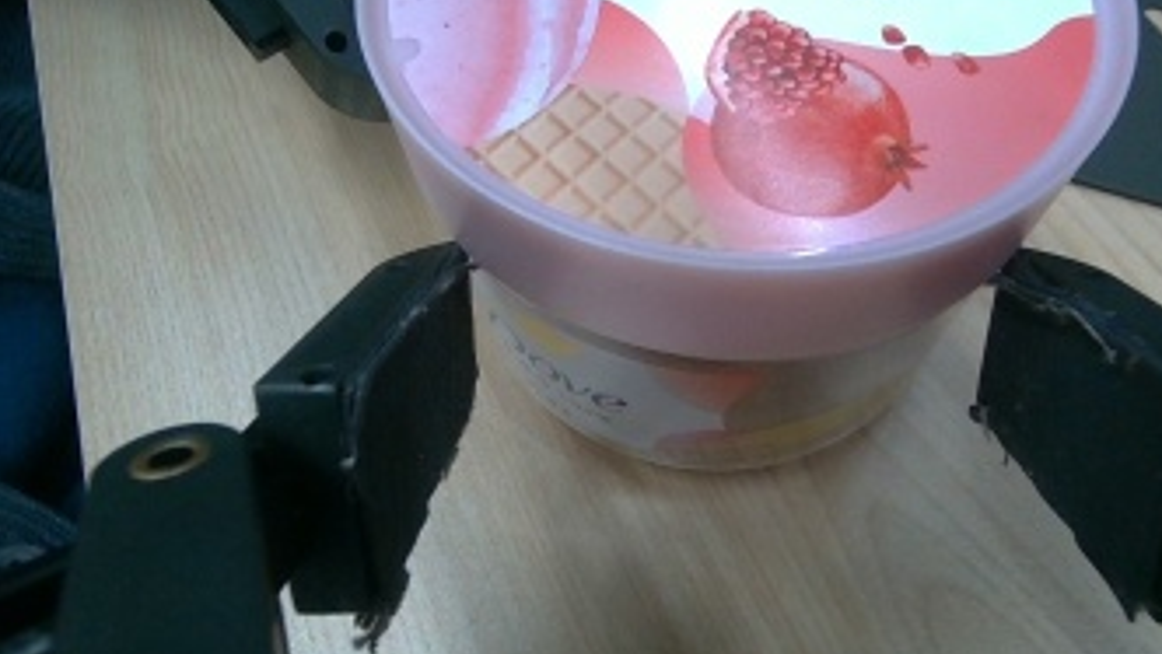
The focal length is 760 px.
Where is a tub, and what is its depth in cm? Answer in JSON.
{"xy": [736, 103], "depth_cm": 7.6}
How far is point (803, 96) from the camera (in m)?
0.076
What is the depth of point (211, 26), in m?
0.213
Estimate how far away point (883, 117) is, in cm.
7.4
